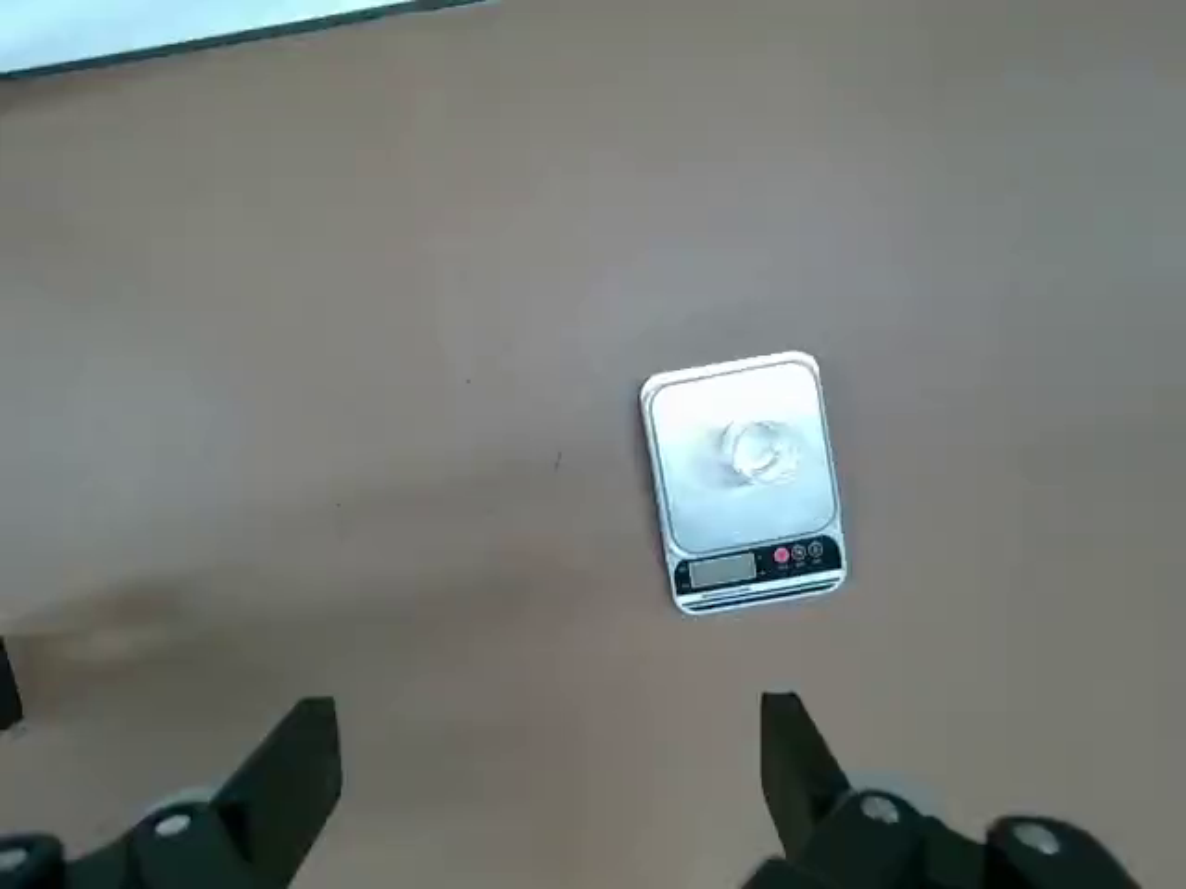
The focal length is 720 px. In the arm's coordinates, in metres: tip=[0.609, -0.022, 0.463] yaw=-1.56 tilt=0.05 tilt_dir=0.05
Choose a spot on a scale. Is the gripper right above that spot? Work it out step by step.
Scale: pixel (744, 471)
Spot straight below the gripper: (588, 476)
Gap right in the image ~ 0.124 m
Gap up in the image ~ 0.008 m
Image right, in the arm's axes = (cos(yaw), sin(yaw)) = (cos(-1.56), sin(-1.56)) = (0.011, -1.000)
Image up, in the arm's axes = (-sin(yaw), cos(yaw)) = (1.000, 0.011)
Move = gap right * image right + gap up * image up = 0.124 * (0.011, -1.000) + 0.008 * (1.000, 0.011) = (0.009, -0.124) m
Target = tip + move = (0.609, -0.022) + (0.009, -0.124) = (0.618, -0.146) m
Length of the move = sqrt(0.009**2 + (-0.124)**2) = 0.124 m
Lined up (within 0.02 m)? 0.124 >= 0.02, so no
